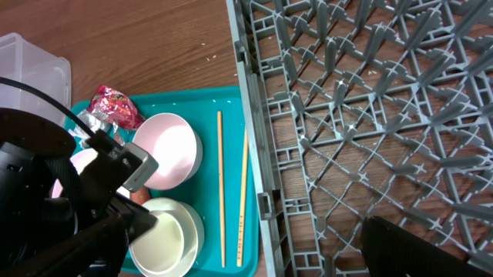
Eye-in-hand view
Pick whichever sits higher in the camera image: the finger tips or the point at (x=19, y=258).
the finger tips

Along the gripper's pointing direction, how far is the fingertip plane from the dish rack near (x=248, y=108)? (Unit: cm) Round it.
21

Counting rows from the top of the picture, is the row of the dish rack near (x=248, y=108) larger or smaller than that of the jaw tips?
smaller

